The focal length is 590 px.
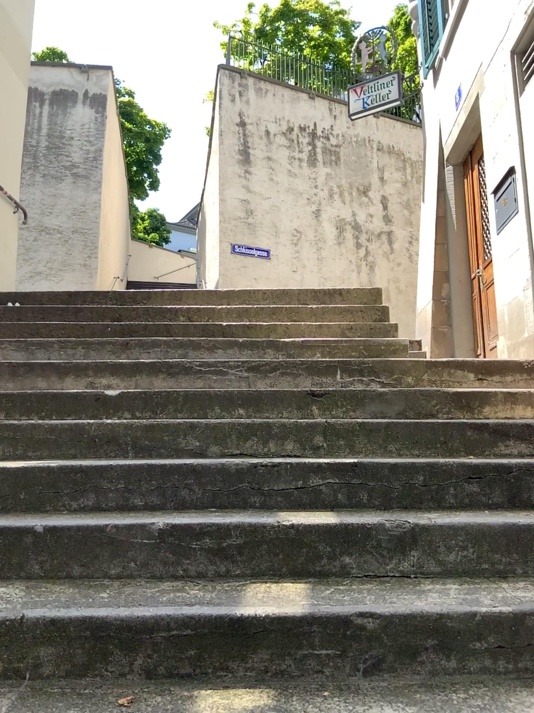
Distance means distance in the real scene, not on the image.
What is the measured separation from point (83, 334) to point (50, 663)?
2355 millimetres

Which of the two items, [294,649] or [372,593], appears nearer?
[294,649]

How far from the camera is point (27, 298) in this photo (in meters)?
4.23

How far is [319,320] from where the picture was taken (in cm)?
372

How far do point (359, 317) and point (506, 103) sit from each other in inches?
84.8

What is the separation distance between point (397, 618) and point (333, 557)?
328 mm

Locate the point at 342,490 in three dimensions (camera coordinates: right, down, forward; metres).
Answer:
(0.26, 0.48, 2.10)

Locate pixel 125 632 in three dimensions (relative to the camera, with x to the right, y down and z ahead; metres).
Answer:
(-0.35, 0.68, 1.46)

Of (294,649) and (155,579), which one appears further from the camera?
(155,579)

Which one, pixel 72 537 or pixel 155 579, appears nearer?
pixel 155 579

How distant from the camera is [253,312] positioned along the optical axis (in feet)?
12.8

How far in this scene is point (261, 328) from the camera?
3580 millimetres

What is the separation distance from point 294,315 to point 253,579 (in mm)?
2318

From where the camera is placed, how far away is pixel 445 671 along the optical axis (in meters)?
1.43

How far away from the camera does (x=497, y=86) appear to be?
15.2 feet

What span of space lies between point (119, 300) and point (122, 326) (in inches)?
21.9

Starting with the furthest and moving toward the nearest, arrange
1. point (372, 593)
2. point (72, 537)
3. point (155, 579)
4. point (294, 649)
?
point (72, 537), point (155, 579), point (372, 593), point (294, 649)

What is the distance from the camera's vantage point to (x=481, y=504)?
2041mm

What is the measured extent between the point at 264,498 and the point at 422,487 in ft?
1.86

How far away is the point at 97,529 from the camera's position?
1.83 meters

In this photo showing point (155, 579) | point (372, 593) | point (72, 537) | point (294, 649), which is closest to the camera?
point (294, 649)

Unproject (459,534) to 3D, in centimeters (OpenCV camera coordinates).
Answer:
(59, 56, 185)

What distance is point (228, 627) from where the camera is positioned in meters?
1.47
